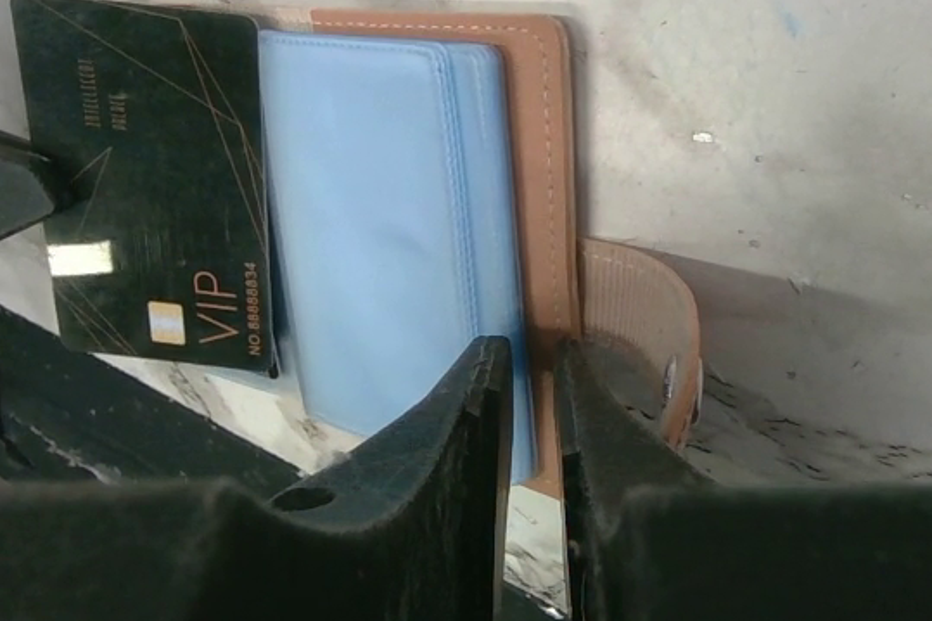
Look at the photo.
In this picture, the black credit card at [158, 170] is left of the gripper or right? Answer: Hmm, left.
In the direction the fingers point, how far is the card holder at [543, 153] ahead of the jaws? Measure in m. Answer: 0.019 m ahead.
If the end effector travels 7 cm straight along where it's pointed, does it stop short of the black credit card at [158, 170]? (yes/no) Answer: no
